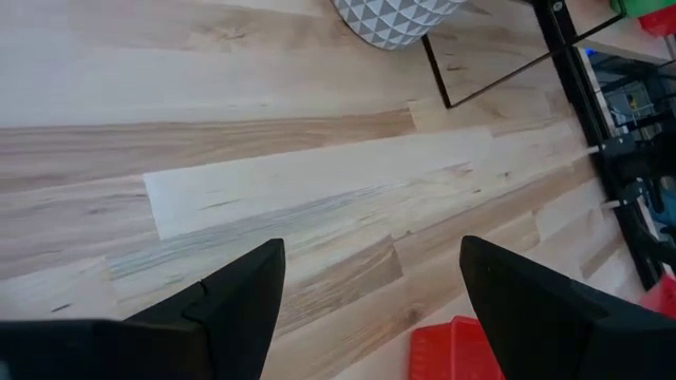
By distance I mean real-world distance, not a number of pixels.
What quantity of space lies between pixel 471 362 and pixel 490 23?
50.1 cm

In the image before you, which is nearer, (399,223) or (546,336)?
(546,336)

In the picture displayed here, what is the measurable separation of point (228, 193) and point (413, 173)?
0.195 m

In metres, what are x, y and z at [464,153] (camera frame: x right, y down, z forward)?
(0.151, -0.049, 0.419)

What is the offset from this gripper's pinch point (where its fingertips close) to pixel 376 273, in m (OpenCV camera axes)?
(0.021, 0.052, 0.191)

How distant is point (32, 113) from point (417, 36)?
0.332 m

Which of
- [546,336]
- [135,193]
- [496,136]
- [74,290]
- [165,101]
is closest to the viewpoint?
[546,336]

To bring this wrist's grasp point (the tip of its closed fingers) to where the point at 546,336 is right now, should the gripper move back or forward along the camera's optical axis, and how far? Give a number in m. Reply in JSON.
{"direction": "back", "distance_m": 0.042}

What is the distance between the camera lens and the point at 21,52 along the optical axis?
196mm

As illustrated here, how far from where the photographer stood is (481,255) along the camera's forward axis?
9.2 centimetres

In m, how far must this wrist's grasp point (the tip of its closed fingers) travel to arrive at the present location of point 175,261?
0.158

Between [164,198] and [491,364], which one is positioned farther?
[491,364]

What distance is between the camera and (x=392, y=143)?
35.2cm

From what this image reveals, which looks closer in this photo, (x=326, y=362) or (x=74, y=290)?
(x=74, y=290)

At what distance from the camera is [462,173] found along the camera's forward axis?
1.335ft

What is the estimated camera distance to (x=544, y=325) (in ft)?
0.222

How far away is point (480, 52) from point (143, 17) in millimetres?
442

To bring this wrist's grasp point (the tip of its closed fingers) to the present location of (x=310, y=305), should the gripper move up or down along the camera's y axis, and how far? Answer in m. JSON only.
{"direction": "down", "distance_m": 0.066}

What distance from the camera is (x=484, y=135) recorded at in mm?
455

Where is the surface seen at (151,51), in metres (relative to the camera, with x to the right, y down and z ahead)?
(-0.133, -0.100, 0.237)

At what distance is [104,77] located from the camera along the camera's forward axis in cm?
21.7

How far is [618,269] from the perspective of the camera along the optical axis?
0.600 metres

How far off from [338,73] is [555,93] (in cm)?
50.2

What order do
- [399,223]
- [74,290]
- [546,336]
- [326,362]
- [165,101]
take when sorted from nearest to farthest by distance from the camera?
[546,336]
[74,290]
[165,101]
[326,362]
[399,223]

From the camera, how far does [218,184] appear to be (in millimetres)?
242

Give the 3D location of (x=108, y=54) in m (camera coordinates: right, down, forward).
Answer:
(-0.152, -0.091, 0.221)

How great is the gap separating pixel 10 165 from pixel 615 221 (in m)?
0.842
